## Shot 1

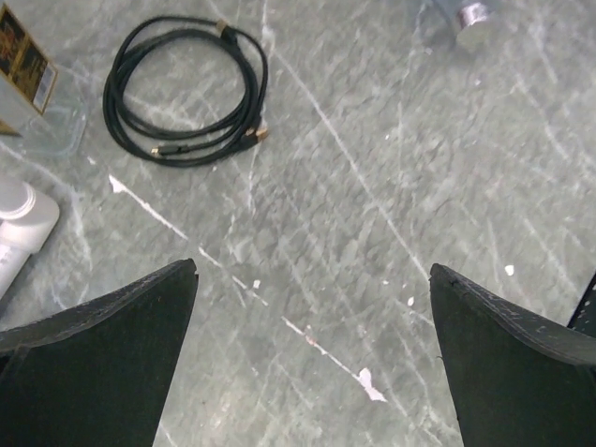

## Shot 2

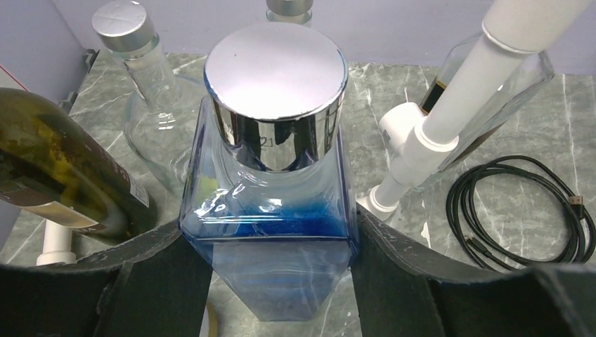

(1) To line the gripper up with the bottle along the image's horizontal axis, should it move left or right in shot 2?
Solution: Left
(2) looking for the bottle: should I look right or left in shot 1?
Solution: Left
